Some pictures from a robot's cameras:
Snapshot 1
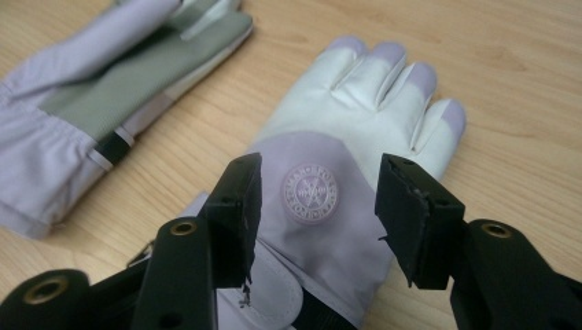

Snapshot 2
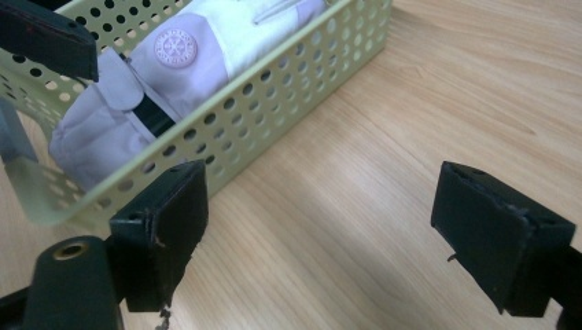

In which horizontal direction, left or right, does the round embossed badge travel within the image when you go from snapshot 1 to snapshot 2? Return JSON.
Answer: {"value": "left"}
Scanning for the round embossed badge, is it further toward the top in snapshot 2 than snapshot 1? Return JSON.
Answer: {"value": "yes"}
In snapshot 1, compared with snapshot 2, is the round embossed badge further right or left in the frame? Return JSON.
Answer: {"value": "right"}
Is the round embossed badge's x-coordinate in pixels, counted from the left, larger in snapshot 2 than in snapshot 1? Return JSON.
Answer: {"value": "no"}
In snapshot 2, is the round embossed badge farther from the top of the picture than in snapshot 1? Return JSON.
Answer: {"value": "no"}
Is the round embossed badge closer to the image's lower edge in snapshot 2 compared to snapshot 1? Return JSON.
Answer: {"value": "no"}
